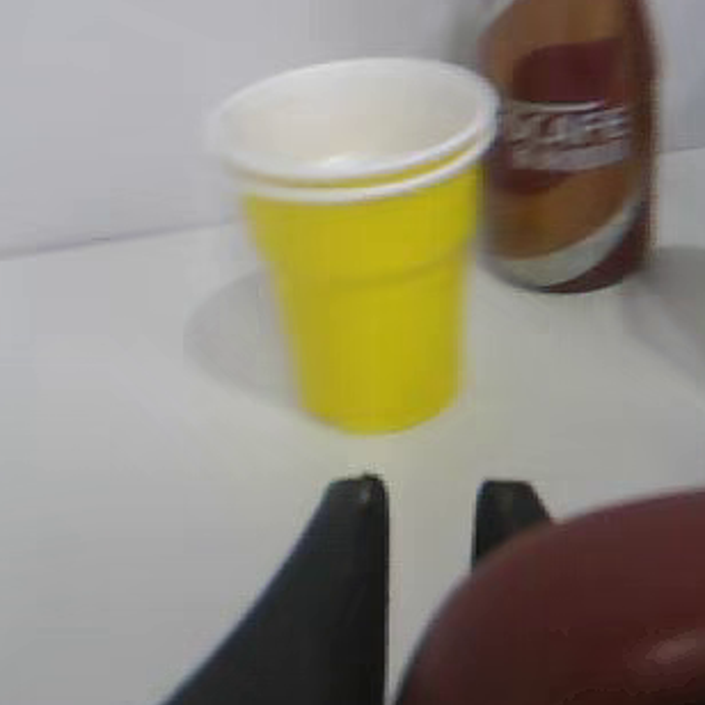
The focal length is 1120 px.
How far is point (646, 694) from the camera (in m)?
0.07
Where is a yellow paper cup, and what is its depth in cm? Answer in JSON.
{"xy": [360, 211], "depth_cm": 26.2}
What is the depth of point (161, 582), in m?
0.26
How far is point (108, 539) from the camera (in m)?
0.28
